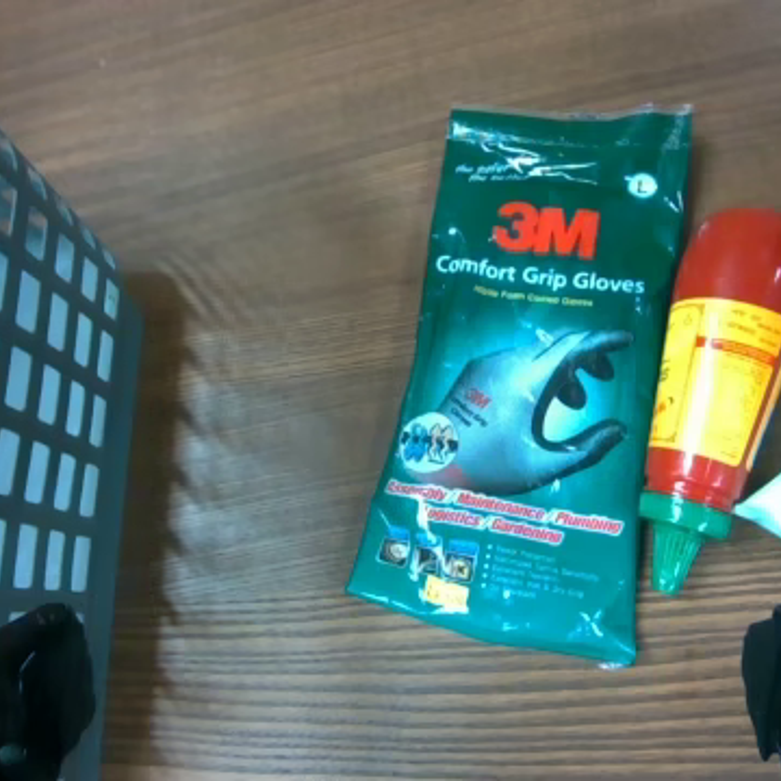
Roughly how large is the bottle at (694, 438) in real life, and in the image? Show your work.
Real size ≈ 16.9 cm
Edges: (653, 561), (770, 211)
Size in pixels = √((770 − 653)² + (561 − 211)²) = 369 px
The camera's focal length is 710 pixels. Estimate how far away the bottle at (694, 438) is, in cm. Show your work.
Depth = focal length × real size ÷ size in pixels = 710 × 16.9 ÷ 369 = 32.5 cm
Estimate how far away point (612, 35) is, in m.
0.44
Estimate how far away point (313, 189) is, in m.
0.45
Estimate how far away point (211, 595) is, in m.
0.38
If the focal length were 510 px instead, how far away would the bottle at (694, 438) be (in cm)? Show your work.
Depth = focal length × real size ÷ size in pixels = 510 × 16.9 ÷ 369 = 23.4 cm
